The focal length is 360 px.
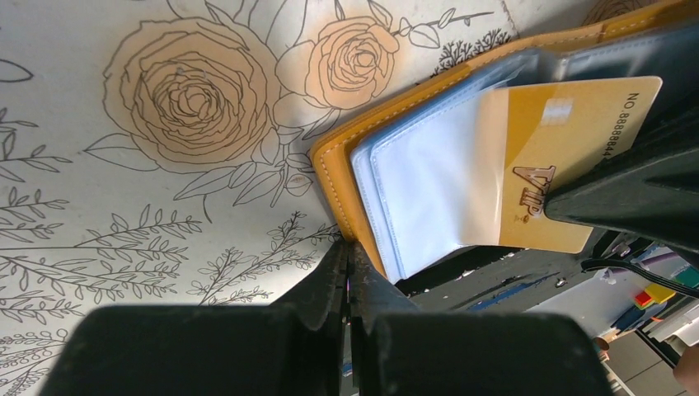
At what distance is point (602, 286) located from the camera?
412 mm

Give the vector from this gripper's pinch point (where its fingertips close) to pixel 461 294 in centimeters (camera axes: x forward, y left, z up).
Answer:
(9.5, -7.8, -4.6)

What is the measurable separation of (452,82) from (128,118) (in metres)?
0.091

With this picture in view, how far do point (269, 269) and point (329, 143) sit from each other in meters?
0.061

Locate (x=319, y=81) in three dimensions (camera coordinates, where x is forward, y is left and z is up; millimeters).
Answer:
(96, 9, 33)

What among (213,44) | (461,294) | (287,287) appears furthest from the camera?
(461,294)

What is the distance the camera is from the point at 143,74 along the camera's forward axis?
0.077m

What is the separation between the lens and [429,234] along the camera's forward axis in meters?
0.153

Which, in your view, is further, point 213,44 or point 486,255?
point 486,255

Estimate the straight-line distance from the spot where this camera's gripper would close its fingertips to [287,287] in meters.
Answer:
0.032

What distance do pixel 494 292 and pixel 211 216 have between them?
22.9cm

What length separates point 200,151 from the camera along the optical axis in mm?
95

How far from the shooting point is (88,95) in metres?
0.076

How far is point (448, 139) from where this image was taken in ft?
0.402

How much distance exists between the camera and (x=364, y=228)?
138 mm

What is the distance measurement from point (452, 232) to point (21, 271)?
149 mm

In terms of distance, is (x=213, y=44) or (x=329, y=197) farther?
(x=329, y=197)

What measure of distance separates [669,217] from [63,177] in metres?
0.191

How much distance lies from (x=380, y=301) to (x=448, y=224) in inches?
3.20

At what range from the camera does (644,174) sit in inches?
4.74

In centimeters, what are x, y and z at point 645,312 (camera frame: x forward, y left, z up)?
(64.0, -53.8, -20.2)

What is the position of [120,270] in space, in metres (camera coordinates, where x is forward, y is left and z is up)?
(0.111, 0.073, -0.022)

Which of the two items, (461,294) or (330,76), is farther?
(461,294)

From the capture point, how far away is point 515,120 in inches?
4.90

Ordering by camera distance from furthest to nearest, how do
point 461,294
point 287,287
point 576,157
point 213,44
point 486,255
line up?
point 461,294 > point 486,255 > point 287,287 > point 576,157 > point 213,44

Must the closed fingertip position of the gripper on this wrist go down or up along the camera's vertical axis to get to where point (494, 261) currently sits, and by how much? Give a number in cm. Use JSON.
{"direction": "down", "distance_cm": 2.0}

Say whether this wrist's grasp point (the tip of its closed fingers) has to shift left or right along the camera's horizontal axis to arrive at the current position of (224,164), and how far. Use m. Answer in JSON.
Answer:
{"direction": "left", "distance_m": 0.034}
